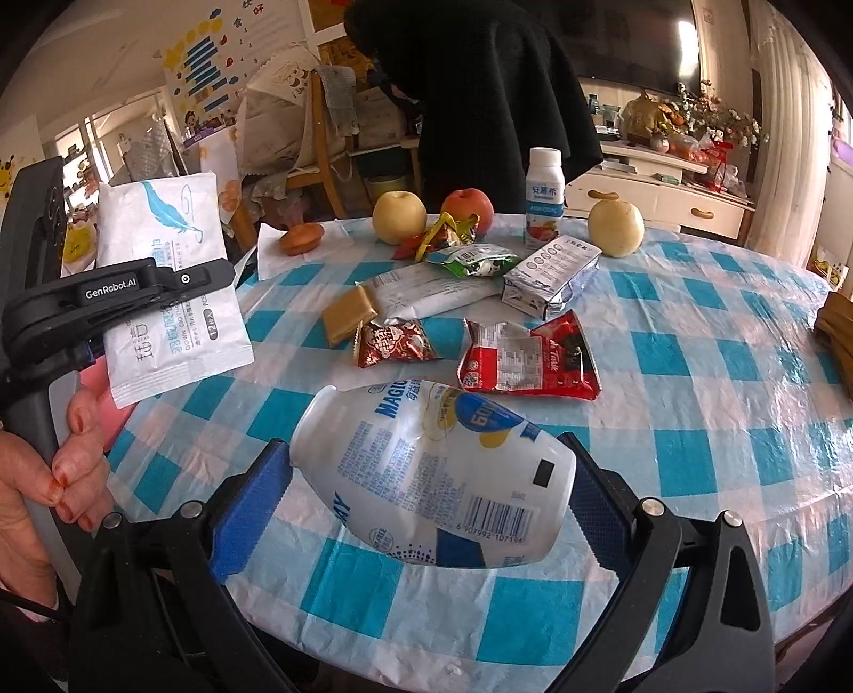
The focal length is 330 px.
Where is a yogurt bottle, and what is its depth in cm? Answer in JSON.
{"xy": [544, 200], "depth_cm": 34.6}
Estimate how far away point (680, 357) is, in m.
0.236
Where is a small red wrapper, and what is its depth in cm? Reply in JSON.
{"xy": [397, 341], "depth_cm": 27.6}
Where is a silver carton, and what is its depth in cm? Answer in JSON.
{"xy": [552, 277], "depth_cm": 29.9}
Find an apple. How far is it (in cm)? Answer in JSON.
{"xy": [468, 205], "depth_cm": 40.3}
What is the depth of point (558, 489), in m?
0.081
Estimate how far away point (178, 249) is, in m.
0.151
